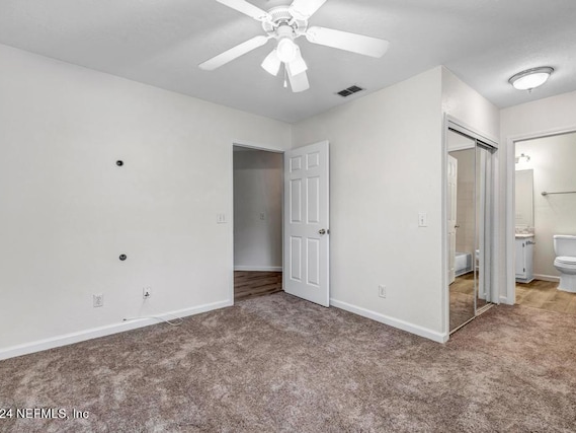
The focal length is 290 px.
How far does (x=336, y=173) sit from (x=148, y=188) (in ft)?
6.76

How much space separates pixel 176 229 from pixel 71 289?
101cm

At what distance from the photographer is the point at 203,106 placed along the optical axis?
3.28 metres

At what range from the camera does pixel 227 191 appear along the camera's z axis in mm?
3453

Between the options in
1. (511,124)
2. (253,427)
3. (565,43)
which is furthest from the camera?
(511,124)

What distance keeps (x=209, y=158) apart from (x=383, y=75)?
2020 mm

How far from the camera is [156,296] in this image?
2974 mm

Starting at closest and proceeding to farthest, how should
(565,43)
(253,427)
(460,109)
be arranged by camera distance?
(253,427), (565,43), (460,109)

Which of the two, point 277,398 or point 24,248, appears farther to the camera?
point 24,248

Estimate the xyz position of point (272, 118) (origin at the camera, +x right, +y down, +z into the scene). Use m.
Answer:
(-0.20, -1.32, 3.86)

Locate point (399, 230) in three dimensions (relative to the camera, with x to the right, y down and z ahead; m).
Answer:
(1.09, 0.14, 2.76)

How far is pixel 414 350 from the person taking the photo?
232cm

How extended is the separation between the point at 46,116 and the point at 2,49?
0.52 m

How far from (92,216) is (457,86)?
11.6 feet

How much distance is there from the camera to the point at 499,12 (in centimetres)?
176

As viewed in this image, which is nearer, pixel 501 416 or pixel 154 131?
pixel 501 416

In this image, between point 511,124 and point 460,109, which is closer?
point 460,109

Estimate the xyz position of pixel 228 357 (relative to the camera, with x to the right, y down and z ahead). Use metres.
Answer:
(-0.46, 1.11, 2.27)

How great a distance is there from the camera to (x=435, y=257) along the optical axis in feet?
8.14

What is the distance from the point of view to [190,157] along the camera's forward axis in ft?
10.5

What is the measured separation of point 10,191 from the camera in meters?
2.30

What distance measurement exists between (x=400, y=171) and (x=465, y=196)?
2.55ft

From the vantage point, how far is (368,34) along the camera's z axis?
6.60 ft
